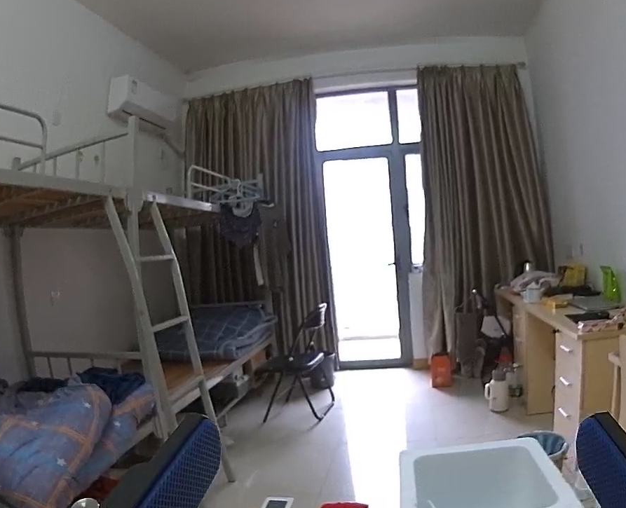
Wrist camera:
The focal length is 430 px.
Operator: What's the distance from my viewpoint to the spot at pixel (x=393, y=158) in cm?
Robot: about 388 cm
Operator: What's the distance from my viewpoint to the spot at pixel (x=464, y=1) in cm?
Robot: about 299 cm
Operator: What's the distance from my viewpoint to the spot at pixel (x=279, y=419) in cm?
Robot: about 283 cm
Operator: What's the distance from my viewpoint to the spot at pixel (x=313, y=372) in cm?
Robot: about 335 cm
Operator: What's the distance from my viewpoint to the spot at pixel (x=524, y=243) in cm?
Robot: about 341 cm
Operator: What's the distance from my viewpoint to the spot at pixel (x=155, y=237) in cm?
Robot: about 379 cm
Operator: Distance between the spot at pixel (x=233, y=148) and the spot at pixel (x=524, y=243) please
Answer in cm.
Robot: about 282 cm
